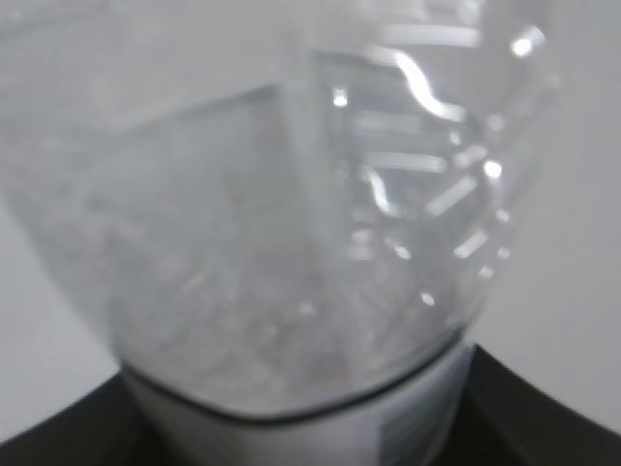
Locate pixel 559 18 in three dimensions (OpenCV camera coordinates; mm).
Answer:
(187, -149, 364)

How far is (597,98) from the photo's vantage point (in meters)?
0.32

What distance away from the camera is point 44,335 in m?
0.28

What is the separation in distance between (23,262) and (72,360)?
71mm

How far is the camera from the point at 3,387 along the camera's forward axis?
0.24 metres

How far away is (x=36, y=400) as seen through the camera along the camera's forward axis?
0.26 meters

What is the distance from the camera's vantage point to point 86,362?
307mm

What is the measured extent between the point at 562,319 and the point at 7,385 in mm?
287

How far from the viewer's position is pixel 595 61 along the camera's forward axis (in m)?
0.34

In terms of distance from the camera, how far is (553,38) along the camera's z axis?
0.36 meters

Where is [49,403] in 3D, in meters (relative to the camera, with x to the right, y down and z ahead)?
(-0.149, 0.106, 0.271)

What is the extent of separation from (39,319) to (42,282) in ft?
0.07

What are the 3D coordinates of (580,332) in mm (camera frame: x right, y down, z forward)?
(138, 60, 247)

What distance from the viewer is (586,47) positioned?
1.143 ft

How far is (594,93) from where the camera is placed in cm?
32.6
